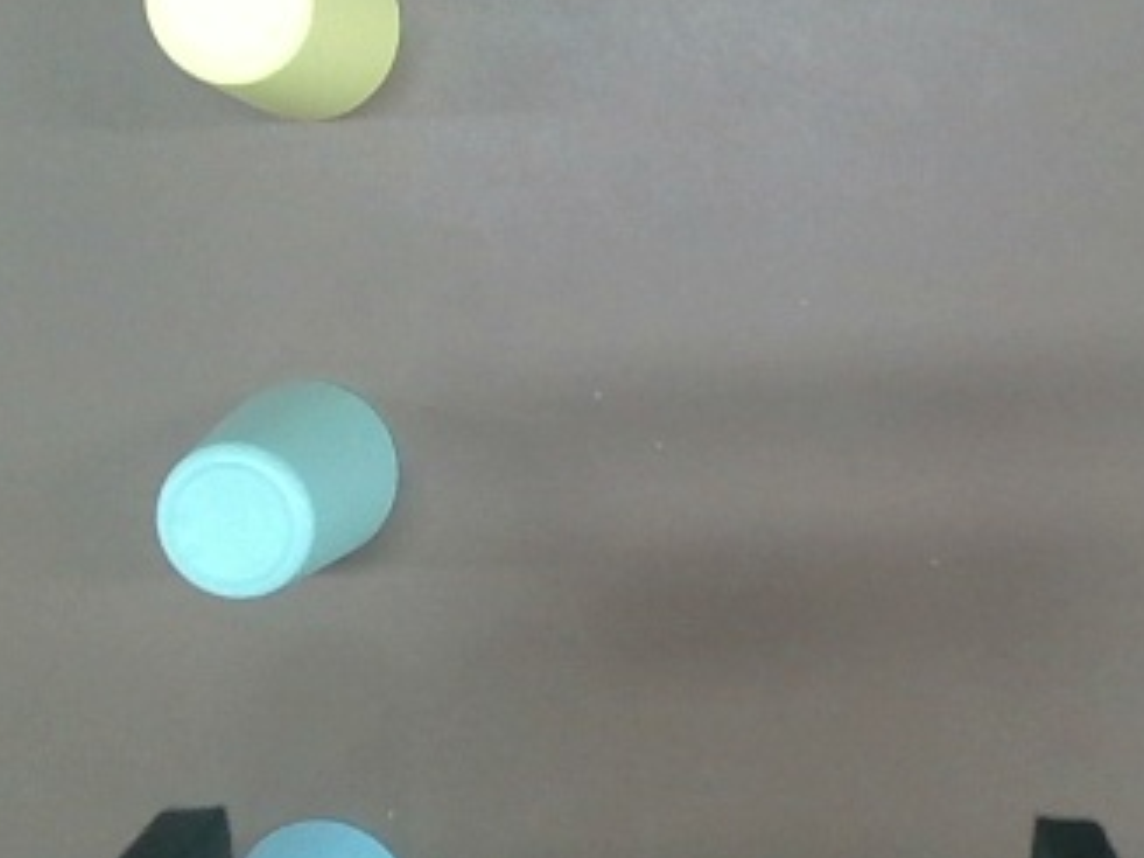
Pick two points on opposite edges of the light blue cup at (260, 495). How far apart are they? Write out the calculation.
Physical span ≈ 9.7 cm
Edges: (161, 545), (386, 432)
Apparent span = sqrt((386 - 161)^2 + (545 - 432)^2) = 252 px
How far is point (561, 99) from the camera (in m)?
0.536
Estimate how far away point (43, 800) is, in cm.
57.9
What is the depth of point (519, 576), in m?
0.563
